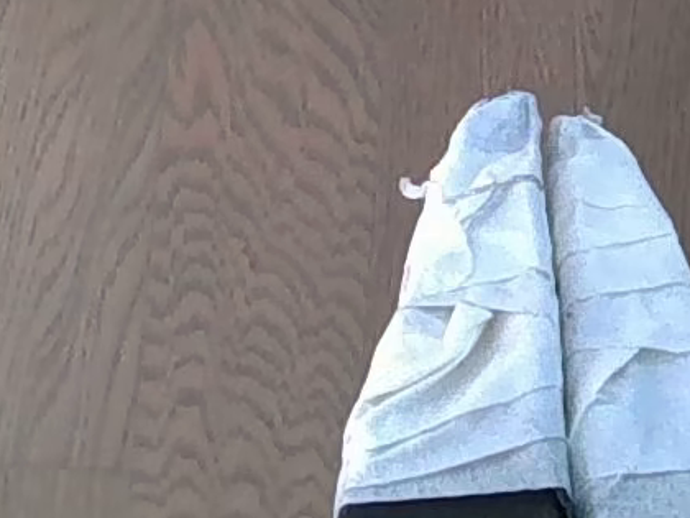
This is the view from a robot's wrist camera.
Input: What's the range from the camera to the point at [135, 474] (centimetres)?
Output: 66.4 centimetres.
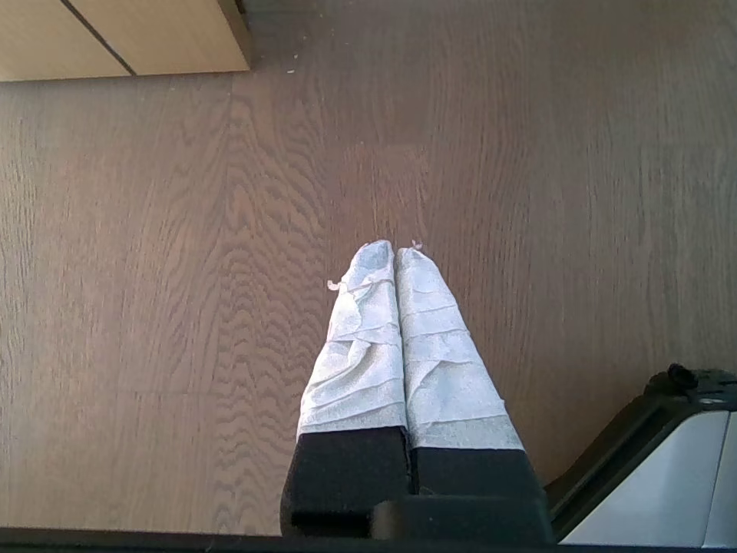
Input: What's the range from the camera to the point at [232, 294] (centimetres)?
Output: 65.5 centimetres.
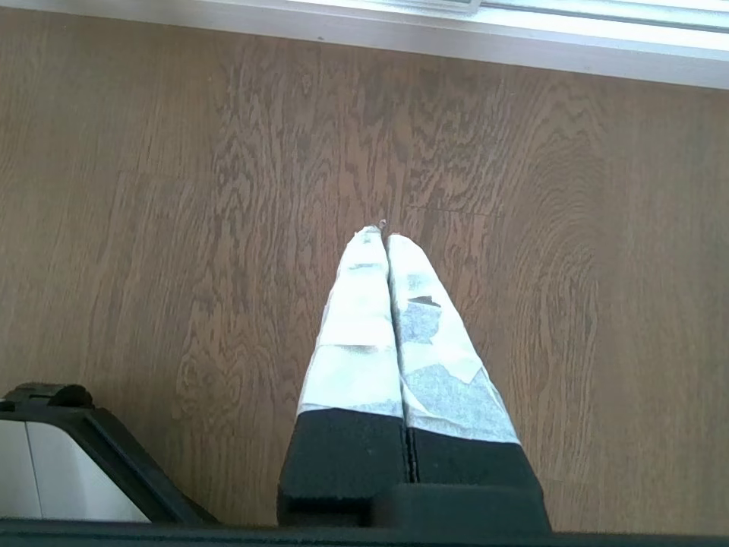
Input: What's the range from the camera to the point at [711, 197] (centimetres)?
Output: 70.9 centimetres.
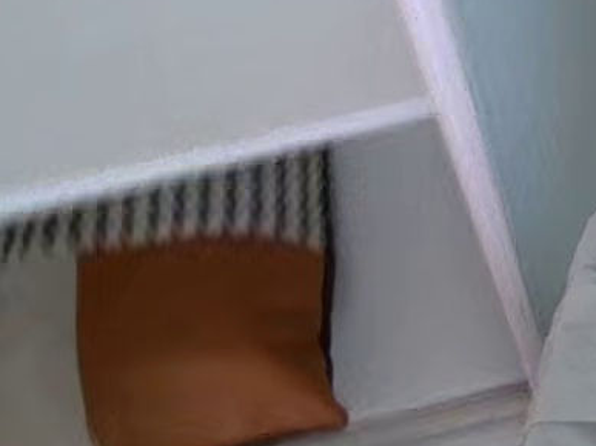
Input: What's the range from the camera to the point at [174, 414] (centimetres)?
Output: 86.3 centimetres.
